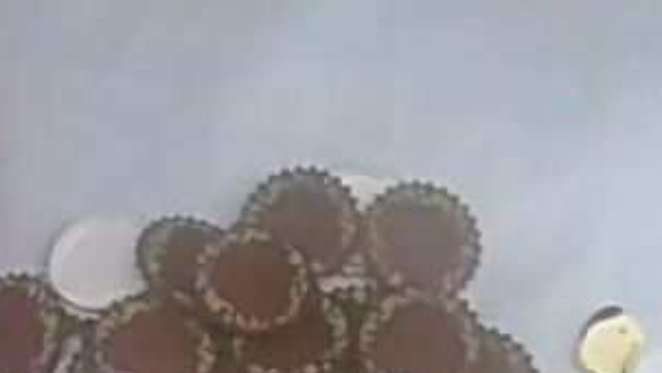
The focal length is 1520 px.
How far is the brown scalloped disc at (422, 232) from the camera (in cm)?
35.5
